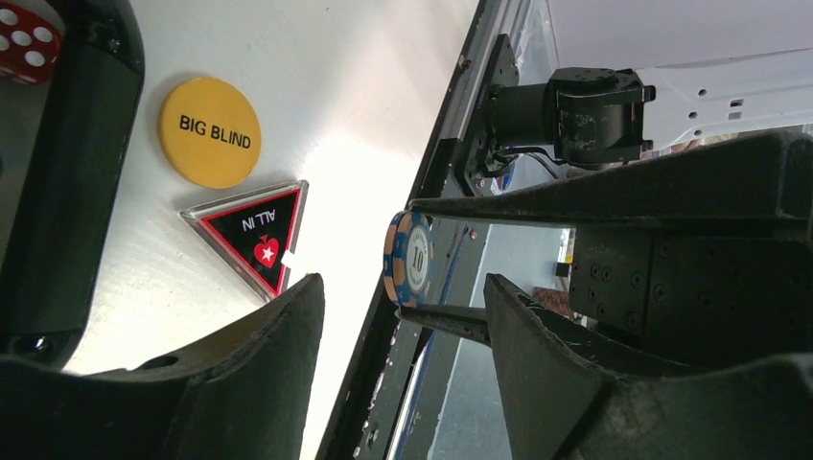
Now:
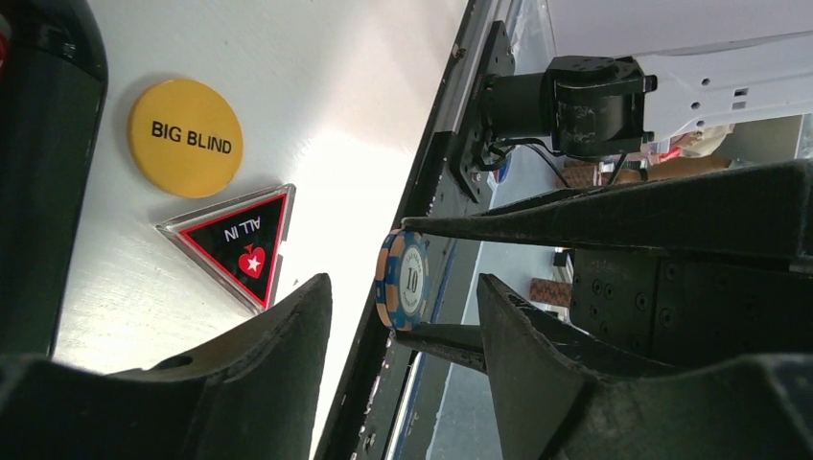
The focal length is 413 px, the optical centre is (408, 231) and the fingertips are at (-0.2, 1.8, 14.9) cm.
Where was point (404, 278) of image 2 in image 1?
[410, 255]
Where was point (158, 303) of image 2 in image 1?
[179, 286]
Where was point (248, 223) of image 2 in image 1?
[264, 215]
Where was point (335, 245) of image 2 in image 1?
[342, 242]
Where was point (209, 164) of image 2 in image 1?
[230, 157]
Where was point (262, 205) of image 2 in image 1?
[277, 198]
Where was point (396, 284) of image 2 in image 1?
[403, 258]
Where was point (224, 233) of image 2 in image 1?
[242, 223]
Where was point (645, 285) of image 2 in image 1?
[640, 264]
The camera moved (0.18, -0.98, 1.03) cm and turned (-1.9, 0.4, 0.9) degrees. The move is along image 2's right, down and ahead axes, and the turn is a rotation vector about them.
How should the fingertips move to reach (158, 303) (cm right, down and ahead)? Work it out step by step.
Match in image 1: (179, 286)
Lens distortion: small
Corrected for the turn = (179, 286) rotated by (1.9, -0.4, -0.9) degrees = (177, 276)
Disparity in y = 276 − 303 = -27 px
Pixels from centre = 276 − 231 = 45 px
Depth = (focal length × move down − pixels from centre × move ahead) ÷ disparity = (413 × (-0.98) − 45 × 1.03) ÷ (-27) = (-404.74 − 46.35) ÷ (-27) = -451.09 ÷ (-27) = 16.7 cm
Right of the camera = (x − centre x) × depth ÷ focal length = (158 − 408) × 16.7 ÷ 413 = -10.1 cm
Down from the camera = (y − centre y) × depth ÷ focal length = (303 − 231) × 16.7 ÷ 413 = 2.9 cm
From the fingertips = (right, down, depth) − fingertips = (-10.1, 2.9, 16.7) − (-0.2, 1.8, 14.9) = (-9.9, 1.1, 1.8) cm
Between the fingers? no
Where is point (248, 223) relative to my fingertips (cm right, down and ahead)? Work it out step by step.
Match in image 1: (264, 215)
Lens distortion: small
Corrected for the turn = (264, 215) rotated by (1.9, -0.4, -0.9) degrees = (260, 204)
Disparity in y = 204 − 223 = -19 px
Pixels from centre = 204 − 231 = -27 px
Depth = (focal length × move down − pixels from centre × move ahead) ÷ disparity = (413 × (-0.98) − (-27) × 1.03) ÷ (-19) = (-404.74 − (-27.81)) ÷ (-19) = -376.93 ÷ (-19) = 19.8 cm
Right of the camera = (x − centre x) × depth ÷ focal length = (248 − 408) × 19.8 ÷ 413 = -7.7 cm
Down from the camera = (y − centre y) × depth ÷ focal length = (223 − 231) × 19.8 ÷ 413 = -0.4 cm
From the fingertips = (right, down, depth) − fingertips = (-7.7, -0.4, 19.8) − (-0.2, 1.8, 14.9) = (-7.5, -2.2, 4.9) cm
Between the fingers? no
